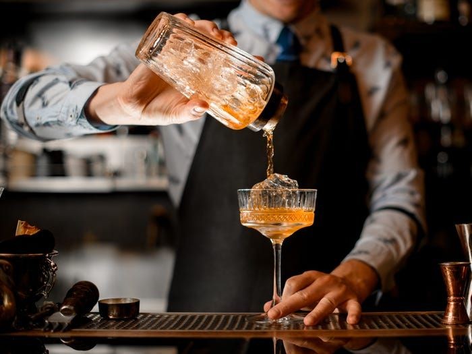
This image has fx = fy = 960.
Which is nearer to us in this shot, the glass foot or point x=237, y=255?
glass foot
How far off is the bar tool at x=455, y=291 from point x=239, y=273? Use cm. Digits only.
54
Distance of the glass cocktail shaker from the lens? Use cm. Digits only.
128
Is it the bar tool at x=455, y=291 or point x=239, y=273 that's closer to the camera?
bar tool at x=455, y=291
